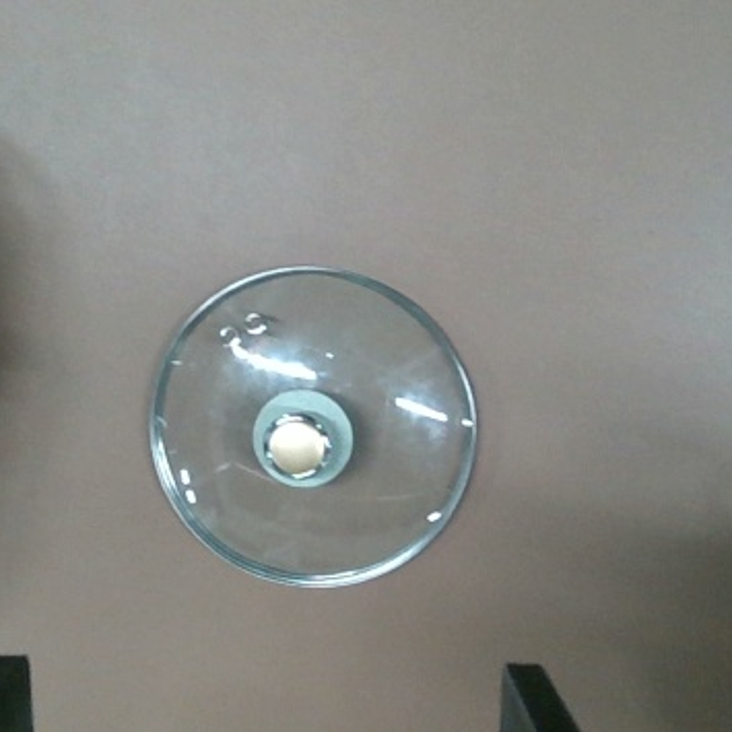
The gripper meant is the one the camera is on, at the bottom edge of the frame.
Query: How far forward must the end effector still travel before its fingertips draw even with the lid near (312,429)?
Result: 37.5cm
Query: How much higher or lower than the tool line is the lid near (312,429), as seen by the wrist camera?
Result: up by 1.3cm
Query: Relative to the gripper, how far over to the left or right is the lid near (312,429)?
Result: right by 0.6cm
